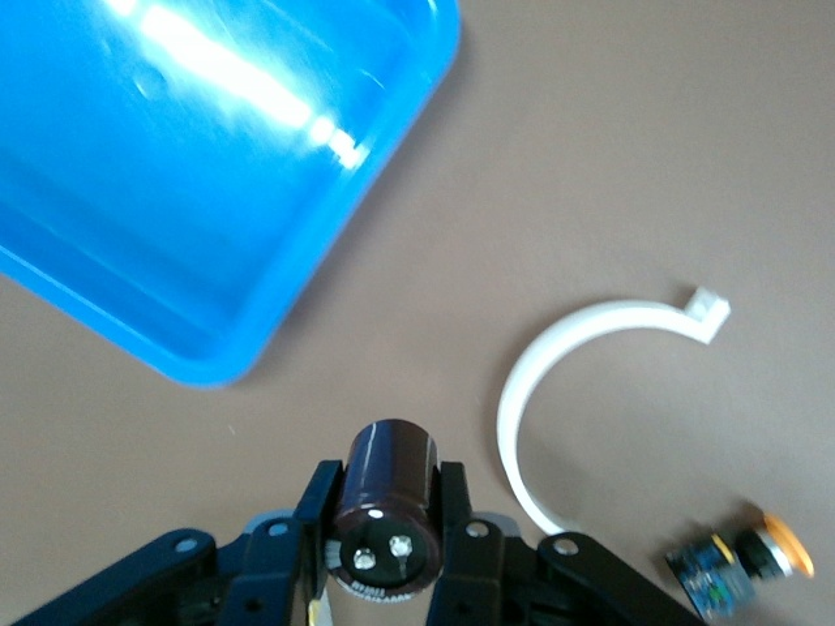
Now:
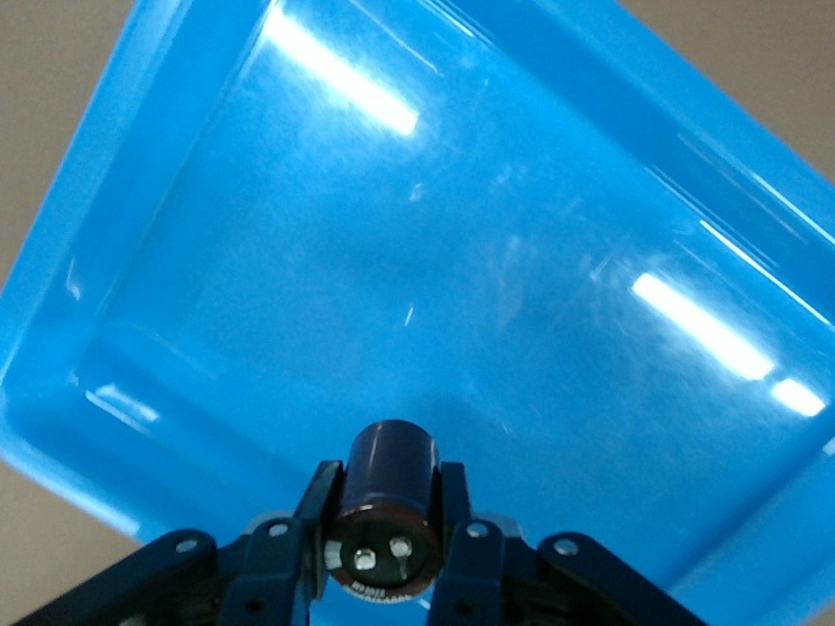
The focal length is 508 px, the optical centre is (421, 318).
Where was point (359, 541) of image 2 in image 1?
moved
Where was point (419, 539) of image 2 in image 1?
moved
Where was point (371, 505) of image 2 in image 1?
moved
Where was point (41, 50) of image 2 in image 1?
out of view
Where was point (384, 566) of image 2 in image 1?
moved
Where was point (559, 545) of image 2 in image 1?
on the gripper
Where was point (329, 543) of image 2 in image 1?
on the gripper
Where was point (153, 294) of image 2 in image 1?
out of view
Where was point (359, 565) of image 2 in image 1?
moved
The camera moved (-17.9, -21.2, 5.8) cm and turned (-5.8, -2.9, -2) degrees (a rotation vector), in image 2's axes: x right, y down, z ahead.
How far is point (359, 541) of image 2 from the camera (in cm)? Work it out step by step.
Same point in image 1: it moved, so can't triangulate
Depth by eye: about 12.4 cm
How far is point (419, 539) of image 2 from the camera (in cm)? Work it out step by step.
Same point in image 1: it moved, so can't triangulate
Depth by eye: about 12.2 cm
